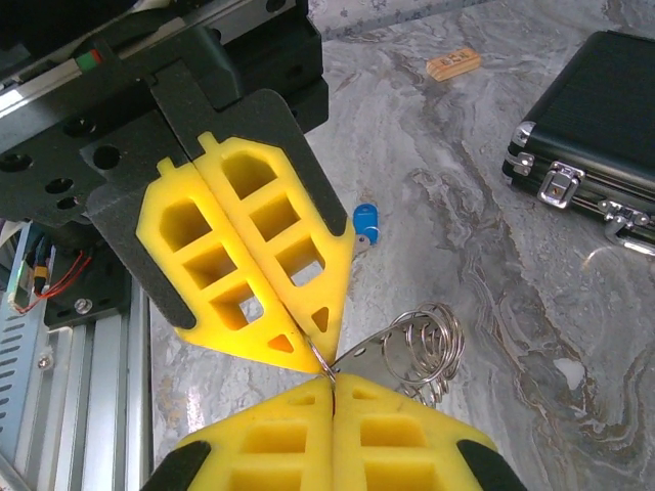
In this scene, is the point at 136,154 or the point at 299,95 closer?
the point at 136,154

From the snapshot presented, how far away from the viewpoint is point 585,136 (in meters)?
0.315

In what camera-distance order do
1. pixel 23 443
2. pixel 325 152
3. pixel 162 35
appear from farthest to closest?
1. pixel 325 152
2. pixel 23 443
3. pixel 162 35

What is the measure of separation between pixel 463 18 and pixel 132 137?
2.057 feet

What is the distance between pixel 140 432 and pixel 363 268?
0.684 ft

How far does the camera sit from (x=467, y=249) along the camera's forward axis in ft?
1.129

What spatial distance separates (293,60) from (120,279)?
0.982 feet

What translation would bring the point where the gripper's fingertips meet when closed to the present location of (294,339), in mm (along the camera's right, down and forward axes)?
(-10, -12, 7)

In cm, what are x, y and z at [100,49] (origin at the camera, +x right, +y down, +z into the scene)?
(-5.3, -4.6, 9.2)

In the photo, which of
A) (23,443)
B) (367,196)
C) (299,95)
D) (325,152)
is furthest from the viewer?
(325,152)

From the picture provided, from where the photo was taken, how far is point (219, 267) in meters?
0.102

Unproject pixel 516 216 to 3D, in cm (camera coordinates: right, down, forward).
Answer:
(16.9, -2.7, 36.0)

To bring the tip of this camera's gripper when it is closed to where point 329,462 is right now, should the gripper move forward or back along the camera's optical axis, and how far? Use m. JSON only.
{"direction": "back", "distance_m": 0.035}

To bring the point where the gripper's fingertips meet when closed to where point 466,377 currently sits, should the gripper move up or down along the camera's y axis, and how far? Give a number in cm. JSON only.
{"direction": "down", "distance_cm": 5.8}

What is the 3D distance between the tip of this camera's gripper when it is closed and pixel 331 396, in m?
0.015

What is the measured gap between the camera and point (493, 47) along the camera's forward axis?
0.529 meters

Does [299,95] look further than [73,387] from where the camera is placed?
No

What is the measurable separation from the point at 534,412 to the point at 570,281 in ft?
0.370

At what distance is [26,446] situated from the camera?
283 mm

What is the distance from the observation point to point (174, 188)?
92mm

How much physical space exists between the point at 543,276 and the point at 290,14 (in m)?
0.289

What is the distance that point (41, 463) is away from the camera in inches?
10.82

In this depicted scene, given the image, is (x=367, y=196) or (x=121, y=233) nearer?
(x=121, y=233)

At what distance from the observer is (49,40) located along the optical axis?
0.094 m

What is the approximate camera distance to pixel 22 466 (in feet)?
0.901

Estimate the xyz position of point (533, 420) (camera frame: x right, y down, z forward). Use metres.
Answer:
(0.134, 0.115, 0.259)

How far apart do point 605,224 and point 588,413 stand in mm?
164
